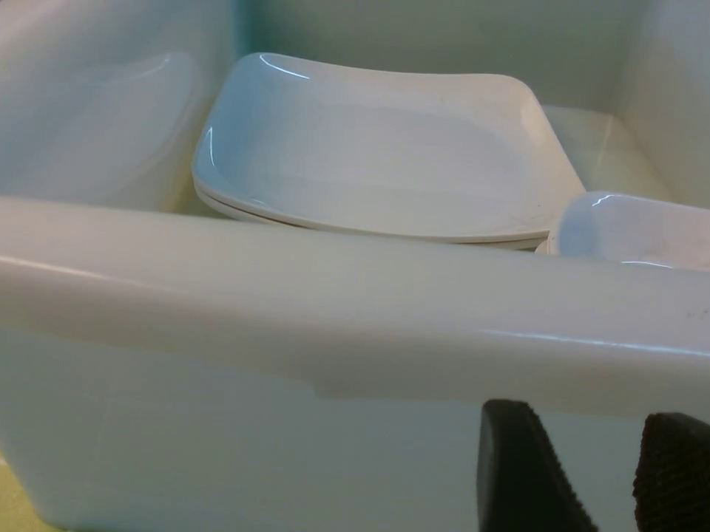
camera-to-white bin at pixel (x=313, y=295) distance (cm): 12.1
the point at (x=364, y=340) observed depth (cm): 11.8
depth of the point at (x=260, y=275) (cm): 12.4
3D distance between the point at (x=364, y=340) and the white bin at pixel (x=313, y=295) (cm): 1.3
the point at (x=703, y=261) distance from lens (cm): 33.8
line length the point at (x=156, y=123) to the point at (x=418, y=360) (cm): 29.6
